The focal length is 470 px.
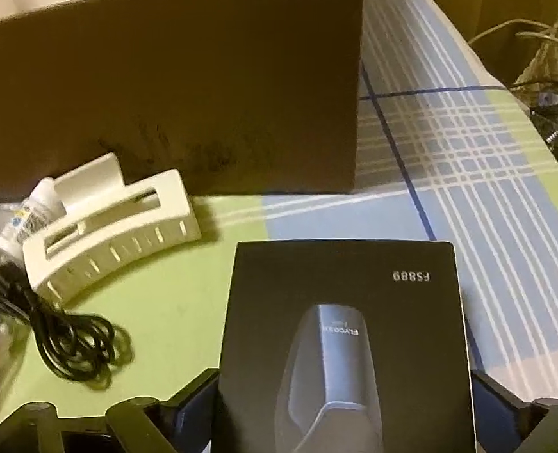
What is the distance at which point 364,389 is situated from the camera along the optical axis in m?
0.120

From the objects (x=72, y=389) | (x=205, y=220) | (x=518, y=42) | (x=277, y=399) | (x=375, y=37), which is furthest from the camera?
(x=518, y=42)

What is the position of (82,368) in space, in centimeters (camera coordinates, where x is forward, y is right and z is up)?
(19.2, -8.8, -6.0)

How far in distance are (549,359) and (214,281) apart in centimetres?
15.3

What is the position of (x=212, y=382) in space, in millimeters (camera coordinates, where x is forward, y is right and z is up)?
(127, -19, -43)

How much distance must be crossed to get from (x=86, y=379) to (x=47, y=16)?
14.8 cm

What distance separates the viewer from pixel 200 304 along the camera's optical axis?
0.212 meters

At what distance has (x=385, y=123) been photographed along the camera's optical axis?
267mm

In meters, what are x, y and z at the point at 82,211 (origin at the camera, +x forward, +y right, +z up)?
(0.220, -0.095, 0.008)

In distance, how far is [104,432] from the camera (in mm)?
84

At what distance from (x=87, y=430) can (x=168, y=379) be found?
4.38 inches

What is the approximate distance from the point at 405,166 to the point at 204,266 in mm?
116

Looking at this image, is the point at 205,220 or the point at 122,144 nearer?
the point at 122,144

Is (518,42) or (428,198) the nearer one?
(428,198)

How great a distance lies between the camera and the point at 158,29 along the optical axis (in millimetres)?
166

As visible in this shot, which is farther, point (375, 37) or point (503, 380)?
point (375, 37)

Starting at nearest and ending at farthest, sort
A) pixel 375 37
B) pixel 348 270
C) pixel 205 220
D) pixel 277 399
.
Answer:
pixel 277 399
pixel 348 270
pixel 205 220
pixel 375 37

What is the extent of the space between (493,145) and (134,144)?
19.2cm

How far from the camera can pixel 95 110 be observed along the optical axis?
203mm

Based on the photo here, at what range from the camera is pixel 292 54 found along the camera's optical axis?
172 millimetres

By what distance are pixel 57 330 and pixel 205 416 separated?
0.361ft

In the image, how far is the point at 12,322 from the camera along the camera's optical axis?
210mm

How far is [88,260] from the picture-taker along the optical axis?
0.210 meters
